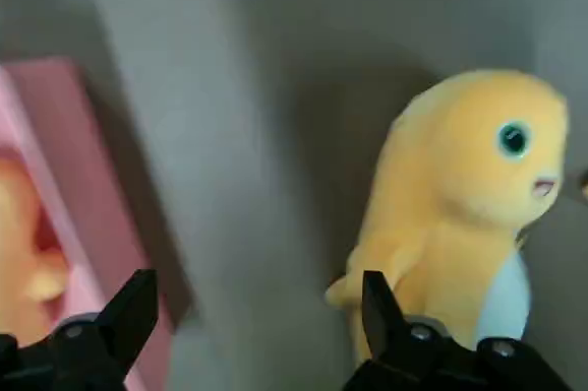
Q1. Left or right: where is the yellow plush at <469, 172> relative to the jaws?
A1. right

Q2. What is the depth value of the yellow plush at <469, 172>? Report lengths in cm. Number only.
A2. 23.9

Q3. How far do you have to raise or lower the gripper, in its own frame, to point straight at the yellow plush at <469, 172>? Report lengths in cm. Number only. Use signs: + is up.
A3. 2.8

